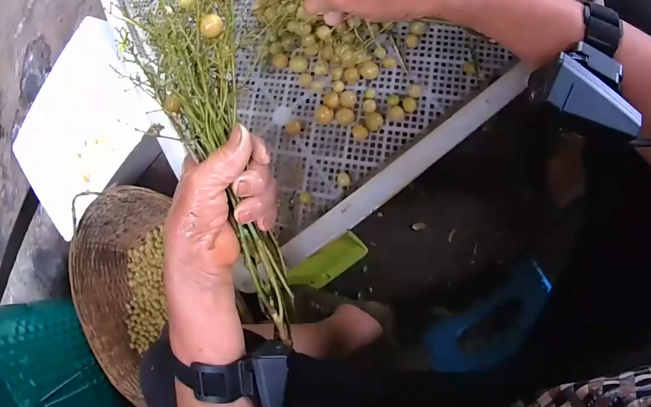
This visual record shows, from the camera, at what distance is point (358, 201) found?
35.7 cm

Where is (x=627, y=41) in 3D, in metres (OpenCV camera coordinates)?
(0.174, -0.088, 0.145)

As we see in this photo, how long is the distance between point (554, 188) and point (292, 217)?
45.1 cm

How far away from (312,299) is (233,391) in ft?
1.428

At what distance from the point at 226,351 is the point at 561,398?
0.859 ft

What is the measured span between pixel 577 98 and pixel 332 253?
61.8 cm

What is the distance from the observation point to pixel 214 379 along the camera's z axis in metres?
0.270

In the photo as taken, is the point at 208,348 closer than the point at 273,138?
Yes

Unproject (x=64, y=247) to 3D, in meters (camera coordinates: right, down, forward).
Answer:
(-0.648, 0.134, 0.749)

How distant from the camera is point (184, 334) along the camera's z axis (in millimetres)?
272

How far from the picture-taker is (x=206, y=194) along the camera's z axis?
0.853ft

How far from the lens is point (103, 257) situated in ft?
2.734

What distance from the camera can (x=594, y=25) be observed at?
149 millimetres

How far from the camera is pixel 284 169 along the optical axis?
1.377 ft

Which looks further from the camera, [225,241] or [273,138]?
[273,138]

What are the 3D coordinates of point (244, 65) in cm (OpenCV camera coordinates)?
(-10.3, -16.7, 42.9)

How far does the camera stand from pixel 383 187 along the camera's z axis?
0.351 meters

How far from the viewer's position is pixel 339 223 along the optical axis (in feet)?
1.202

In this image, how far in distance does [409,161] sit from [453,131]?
0.169ft

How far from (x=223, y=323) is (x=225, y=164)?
0.129m
